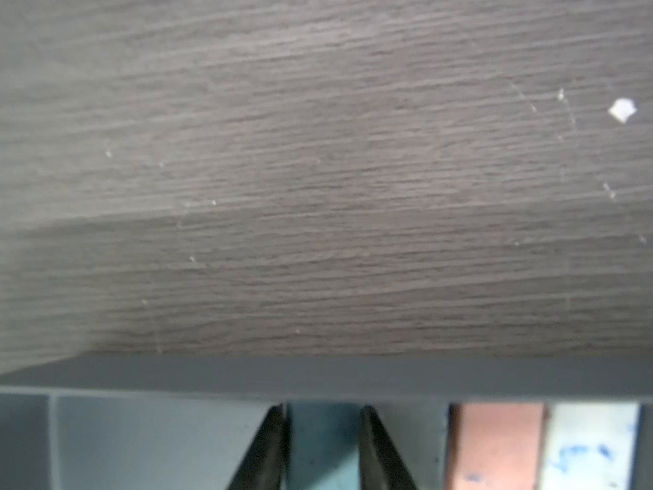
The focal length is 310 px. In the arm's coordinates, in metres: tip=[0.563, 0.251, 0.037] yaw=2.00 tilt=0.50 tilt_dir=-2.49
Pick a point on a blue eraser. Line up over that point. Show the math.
Blue eraser: at (321, 458)
Going straight down, the gripper lands at: (332, 419)
Gap right in the image ~ -0.001 m
Gap up in the image ~ -0.004 m
Image right, in the arm's axes = (cos(yaw), sin(yaw)) = (cos(2.00), sin(2.00)) = (-0.416, 0.909)
Image up, in the arm's axes = (-sin(yaw), cos(yaw)) = (-0.909, -0.416)
Move = gap right * image right + gap up * image up = -0.001 * (-0.416, 0.909) + (-0.004) * (-0.909, -0.416) = (0.004, 0.001) m
Goal = tip + move = (0.563, 0.251) + (0.004, 0.001) = (0.567, 0.252) m
Length of the move = sqrt(0.004**2 + 0.001**2) = 0.004 m
Lined up to begin with (within 0.02 m)? 0.004 < 0.02, so yes
